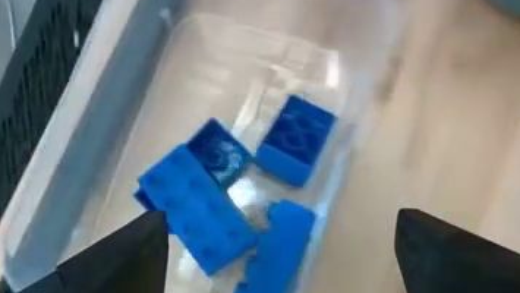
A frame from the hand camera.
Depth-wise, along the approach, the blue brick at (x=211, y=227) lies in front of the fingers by 12 centimeters.
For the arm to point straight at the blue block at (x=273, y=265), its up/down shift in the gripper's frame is 8 centimeters down.
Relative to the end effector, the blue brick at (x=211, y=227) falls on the left.
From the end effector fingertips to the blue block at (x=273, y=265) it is 14 centimeters.
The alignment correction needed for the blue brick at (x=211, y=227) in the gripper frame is 2 centimeters left and 6 centimeters down.
